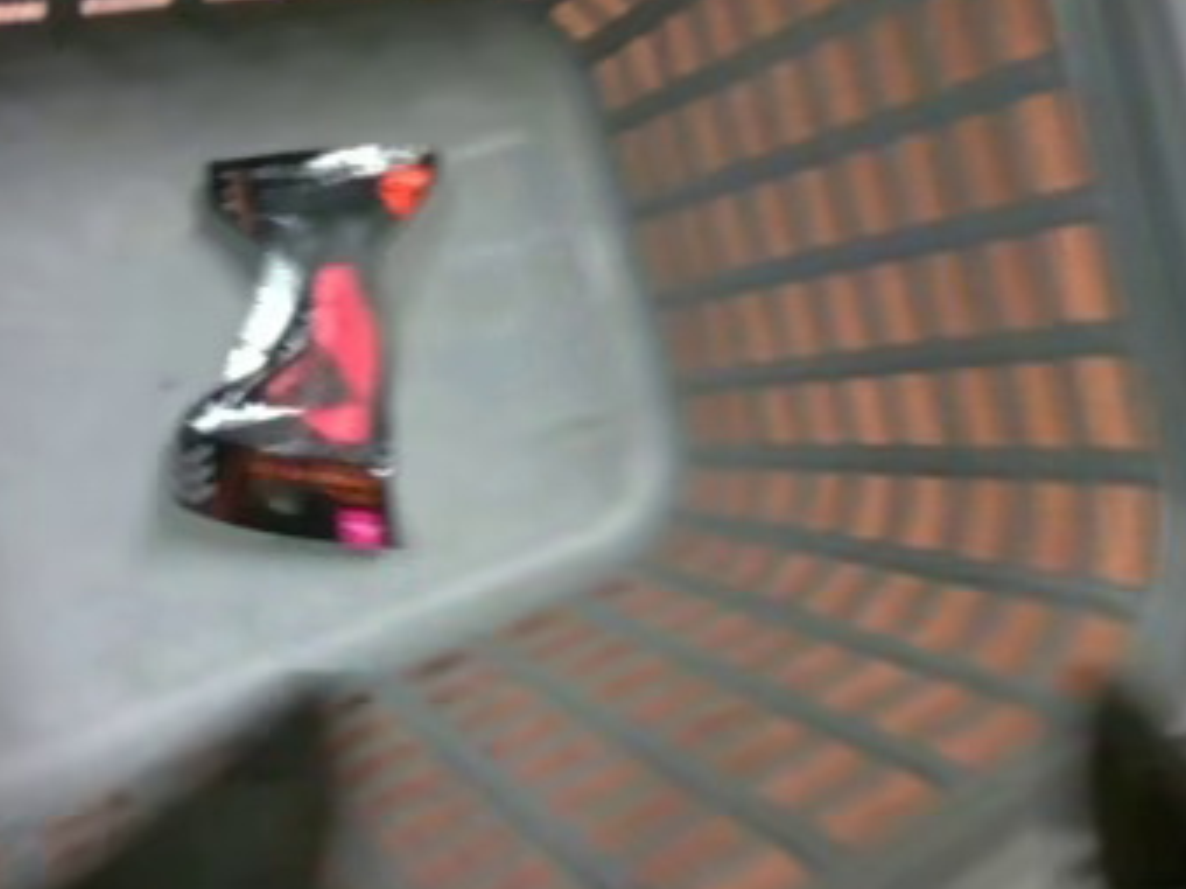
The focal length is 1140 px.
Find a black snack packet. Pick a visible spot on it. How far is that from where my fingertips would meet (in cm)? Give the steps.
Where the fingertips would meet: at (707, 730), depth ≈ 9.5 cm
Black snack packet: at (285, 435), depth ≈ 37.9 cm
Forward = object depth − fingertip depth = 37.9 − 9.5 = 28.4 cm
Right of the fingertips ≈ -14.4 cm
Down from the fingertips ≈ 0.2 cm
Straight-line distance = √(forward² + right² + down²) = √(28.4² + (-14.4)² + 0.2²) = 31.8 cm
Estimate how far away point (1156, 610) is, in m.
0.280
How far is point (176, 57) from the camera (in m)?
0.378
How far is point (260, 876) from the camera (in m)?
0.069
